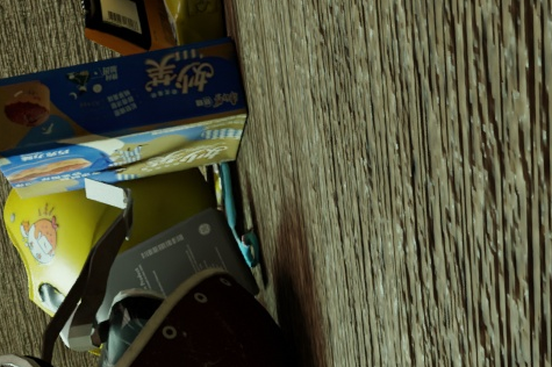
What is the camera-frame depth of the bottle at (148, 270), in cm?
94.1
